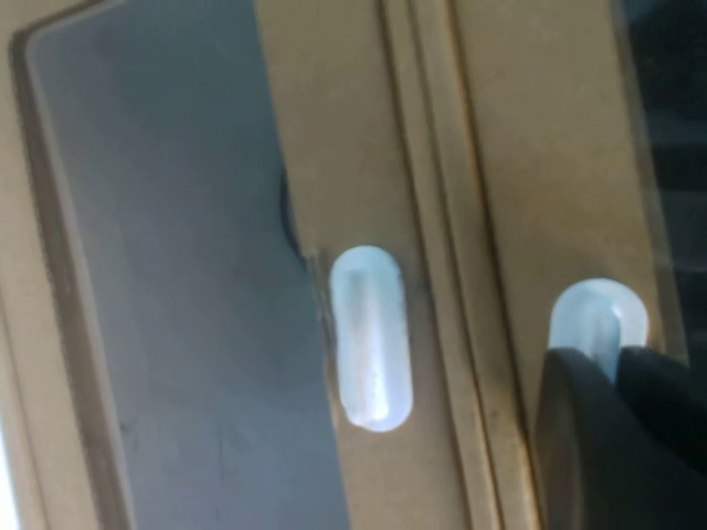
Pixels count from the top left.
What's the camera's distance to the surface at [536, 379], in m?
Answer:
It's roughly 0.118 metres from the lens.
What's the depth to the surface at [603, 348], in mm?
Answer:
Roughly 111 millimetres.
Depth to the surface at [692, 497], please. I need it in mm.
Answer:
46 millimetres.
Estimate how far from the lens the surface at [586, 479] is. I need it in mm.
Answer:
Maybe 46 millimetres.
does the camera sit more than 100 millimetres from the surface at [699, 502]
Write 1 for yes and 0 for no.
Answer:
0
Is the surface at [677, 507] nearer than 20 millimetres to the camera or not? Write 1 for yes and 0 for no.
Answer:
0
